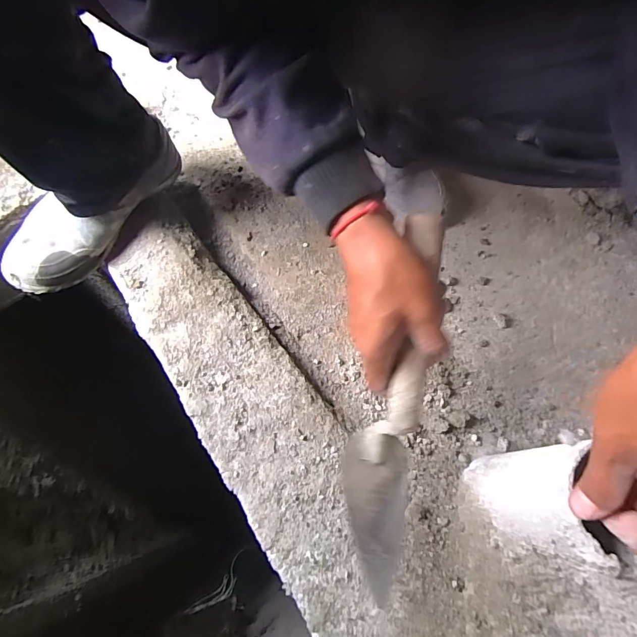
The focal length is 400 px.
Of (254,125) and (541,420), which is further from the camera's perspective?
(541,420)

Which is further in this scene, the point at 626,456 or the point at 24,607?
the point at 24,607

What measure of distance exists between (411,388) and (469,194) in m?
0.412

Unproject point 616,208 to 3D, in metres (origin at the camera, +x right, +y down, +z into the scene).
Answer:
(0.442, -0.164, 0.592)

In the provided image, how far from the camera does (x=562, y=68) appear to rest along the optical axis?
29.4cm

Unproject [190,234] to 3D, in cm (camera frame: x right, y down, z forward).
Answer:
(-17.1, -11.2, 53.2)

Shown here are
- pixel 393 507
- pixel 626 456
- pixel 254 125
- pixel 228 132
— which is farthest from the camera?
pixel 228 132

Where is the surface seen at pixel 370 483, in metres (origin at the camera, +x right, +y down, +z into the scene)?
(0.047, 0.149, 0.359)

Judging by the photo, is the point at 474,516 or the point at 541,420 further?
the point at 541,420

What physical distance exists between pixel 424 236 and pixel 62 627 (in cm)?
58.6

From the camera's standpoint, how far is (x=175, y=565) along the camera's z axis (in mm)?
870

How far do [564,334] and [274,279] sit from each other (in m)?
0.395

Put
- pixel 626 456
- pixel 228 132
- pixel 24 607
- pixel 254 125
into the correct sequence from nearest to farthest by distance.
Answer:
pixel 626 456 → pixel 254 125 → pixel 24 607 → pixel 228 132

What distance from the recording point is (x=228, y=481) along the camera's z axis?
1.313 ft

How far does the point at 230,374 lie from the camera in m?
0.448

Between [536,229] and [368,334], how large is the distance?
43.7cm

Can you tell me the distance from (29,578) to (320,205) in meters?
0.549

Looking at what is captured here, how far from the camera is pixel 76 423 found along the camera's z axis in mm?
834

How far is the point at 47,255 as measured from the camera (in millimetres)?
452

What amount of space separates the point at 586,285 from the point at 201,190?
1.870ft

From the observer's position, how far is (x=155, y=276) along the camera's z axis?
1.610 ft

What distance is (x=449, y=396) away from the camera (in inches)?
19.20

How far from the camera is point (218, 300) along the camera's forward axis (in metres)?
0.489
